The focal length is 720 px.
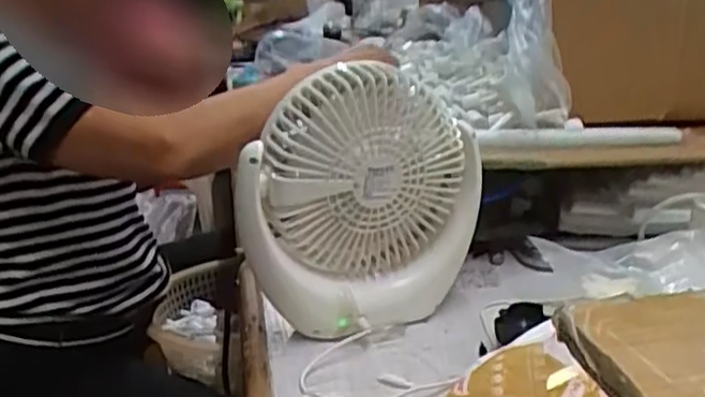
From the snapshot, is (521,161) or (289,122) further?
(521,161)

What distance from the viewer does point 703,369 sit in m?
0.27

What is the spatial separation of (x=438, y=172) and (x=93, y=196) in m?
0.45

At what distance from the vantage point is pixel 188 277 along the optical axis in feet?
3.69

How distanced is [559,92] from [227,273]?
0.63m

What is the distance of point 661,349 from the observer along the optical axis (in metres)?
0.29

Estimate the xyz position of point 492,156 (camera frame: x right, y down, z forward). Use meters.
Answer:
(0.130, -0.039, 0.671)

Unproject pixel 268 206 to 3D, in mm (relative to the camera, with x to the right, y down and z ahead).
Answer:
(-66, 6, 568)

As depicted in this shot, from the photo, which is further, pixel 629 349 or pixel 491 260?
pixel 491 260

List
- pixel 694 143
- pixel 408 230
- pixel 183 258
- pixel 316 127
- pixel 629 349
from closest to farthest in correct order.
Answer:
pixel 629 349 → pixel 316 127 → pixel 408 230 → pixel 694 143 → pixel 183 258

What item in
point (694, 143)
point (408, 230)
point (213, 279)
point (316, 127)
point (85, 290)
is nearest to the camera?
point (316, 127)

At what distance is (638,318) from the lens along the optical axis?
31.6cm

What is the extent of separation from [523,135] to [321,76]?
0.23m

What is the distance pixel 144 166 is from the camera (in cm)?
79.6

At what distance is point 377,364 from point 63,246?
467 millimetres

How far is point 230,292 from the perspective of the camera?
110.0 centimetres

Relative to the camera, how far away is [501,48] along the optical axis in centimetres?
82.6

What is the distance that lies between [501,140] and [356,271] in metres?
0.20

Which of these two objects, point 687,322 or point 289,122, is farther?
point 289,122

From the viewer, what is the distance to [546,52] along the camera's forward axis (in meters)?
0.76

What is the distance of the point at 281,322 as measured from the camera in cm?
59.5

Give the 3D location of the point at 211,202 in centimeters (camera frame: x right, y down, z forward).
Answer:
(-43.4, 1.2, 221.6)

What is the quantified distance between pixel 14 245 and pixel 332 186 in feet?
1.53
